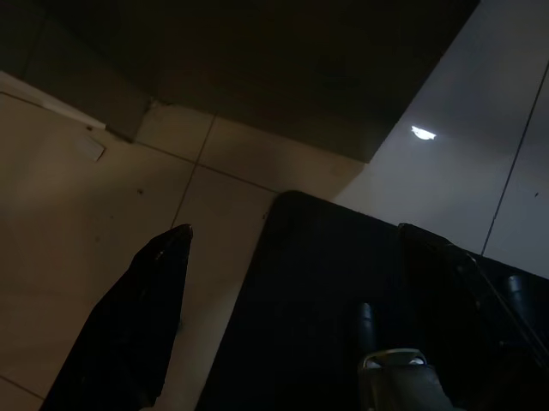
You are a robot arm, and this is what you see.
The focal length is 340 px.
How much depth separates the spot at pixel (463, 177) from the spot at pixel (74, 197), in cm? Answer in JSON. Answer: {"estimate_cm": 13.8}
What depth would a depth sensor at the camera report for the spot at pixel (491, 233), in cm? Answer in JSON. Answer: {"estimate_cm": 65.5}
What's the length of the vector from the spot at pixel (461, 177) to the spot at pixel (463, 177), in cm? Answer in JSON. Answer: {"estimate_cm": 0.3}
Depth of the spot at pixel (361, 159) from the viewer, in cm? Answer in JSON. Answer: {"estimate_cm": 66.6}
I'd like the distance from the camera to the spot at pixel (178, 159). [cm] Answer in JSON. Answer: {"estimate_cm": 76.6}
